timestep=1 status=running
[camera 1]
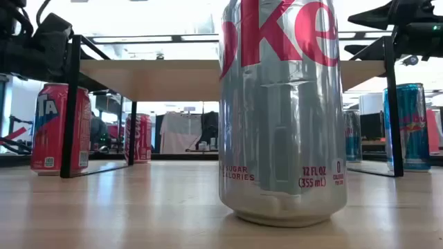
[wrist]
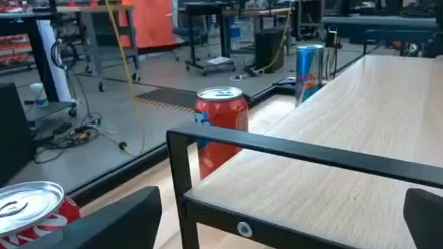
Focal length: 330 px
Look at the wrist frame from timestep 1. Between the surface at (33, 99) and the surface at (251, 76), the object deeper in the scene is the surface at (251, 76).
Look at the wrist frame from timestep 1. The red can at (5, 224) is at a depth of 18 centimetres.
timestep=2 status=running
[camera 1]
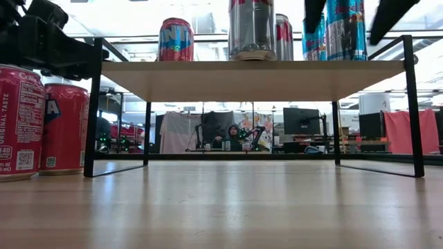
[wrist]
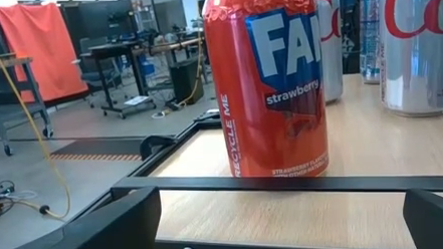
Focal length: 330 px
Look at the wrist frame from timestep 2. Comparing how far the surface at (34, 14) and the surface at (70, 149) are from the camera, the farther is the surface at (34, 14).
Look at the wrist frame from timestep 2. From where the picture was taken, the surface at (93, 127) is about 455 centimetres away.
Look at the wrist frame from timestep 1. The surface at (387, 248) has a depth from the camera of 11 centimetres.
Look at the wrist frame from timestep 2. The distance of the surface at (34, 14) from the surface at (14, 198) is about 350 centimetres.
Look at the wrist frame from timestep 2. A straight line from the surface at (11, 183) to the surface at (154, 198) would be 371 centimetres long.
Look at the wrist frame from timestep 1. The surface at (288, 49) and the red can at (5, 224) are 559 centimetres apart.
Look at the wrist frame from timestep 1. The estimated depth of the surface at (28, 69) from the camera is 409 centimetres.
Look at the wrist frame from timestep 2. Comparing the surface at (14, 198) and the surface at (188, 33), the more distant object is the surface at (188, 33).
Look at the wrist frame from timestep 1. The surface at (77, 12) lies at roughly 408 centimetres from the camera.
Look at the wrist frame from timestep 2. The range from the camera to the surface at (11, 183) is 322 centimetres.
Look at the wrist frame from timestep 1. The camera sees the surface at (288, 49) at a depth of 547 centimetres.
